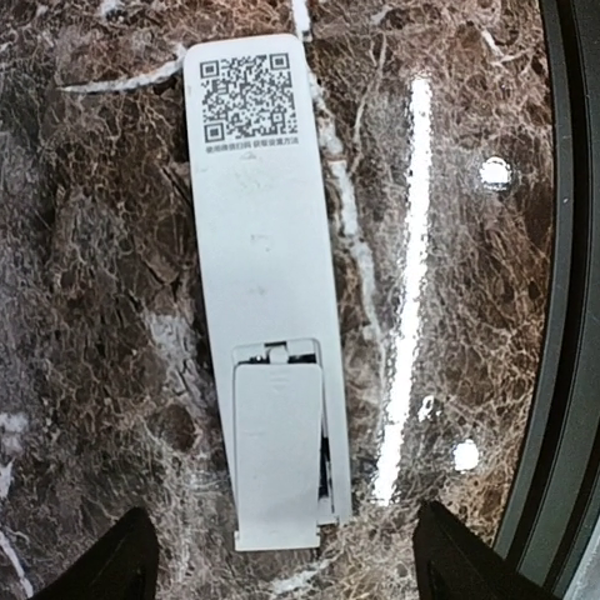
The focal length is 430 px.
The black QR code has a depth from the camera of 11 cm.
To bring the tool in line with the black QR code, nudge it left.
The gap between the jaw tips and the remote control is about 6 cm.
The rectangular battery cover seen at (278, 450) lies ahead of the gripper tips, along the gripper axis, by 3 cm.
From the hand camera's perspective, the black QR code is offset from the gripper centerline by 9 cm up.
